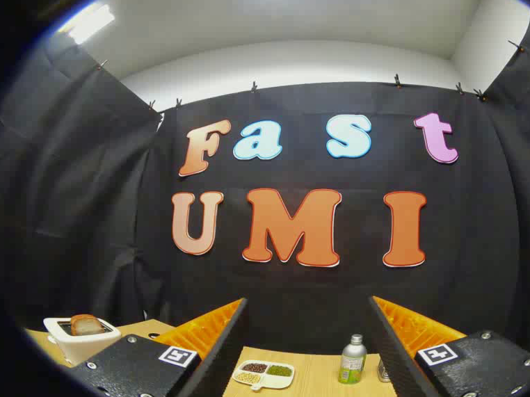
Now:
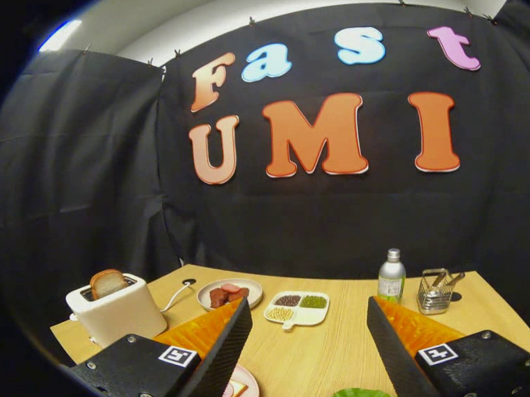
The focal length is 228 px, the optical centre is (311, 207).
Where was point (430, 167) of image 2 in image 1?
[396, 263]
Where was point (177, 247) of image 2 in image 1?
[142, 301]
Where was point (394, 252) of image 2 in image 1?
[357, 337]
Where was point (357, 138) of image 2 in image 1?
[331, 235]
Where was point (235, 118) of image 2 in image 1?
[220, 195]
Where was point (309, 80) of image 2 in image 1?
[295, 169]
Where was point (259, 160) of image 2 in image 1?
[237, 241]
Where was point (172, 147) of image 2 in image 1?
[153, 205]
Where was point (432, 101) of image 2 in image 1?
[406, 200]
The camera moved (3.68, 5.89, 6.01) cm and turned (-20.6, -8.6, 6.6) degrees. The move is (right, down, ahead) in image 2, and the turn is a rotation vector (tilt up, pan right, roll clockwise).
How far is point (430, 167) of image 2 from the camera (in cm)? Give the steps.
Same point in image 1: (396, 263)
Lens distortion: too large to triangulate
Estimated depth: about 66.3 cm
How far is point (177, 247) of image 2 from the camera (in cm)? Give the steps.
Same point in image 1: (142, 301)
Lens distortion: too large to triangulate
Estimated depth: about 109.1 cm
